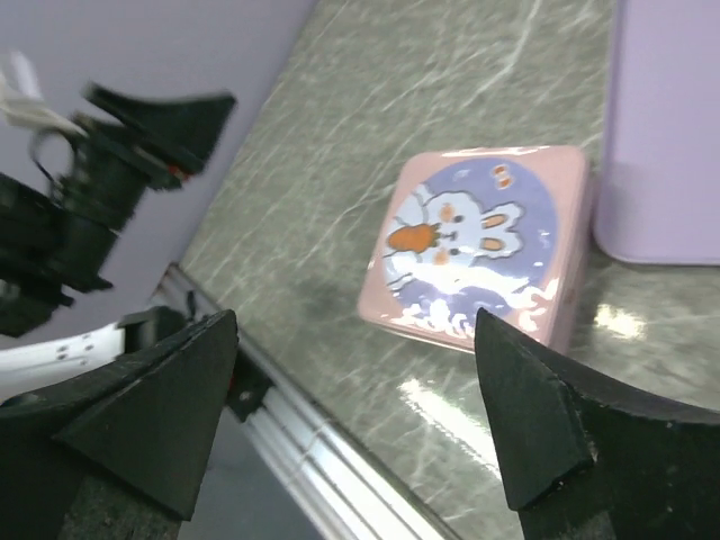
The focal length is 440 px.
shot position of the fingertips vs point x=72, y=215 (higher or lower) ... Lower.
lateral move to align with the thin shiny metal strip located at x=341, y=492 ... 1 inch to the left.
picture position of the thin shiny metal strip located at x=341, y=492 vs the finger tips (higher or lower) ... Lower.
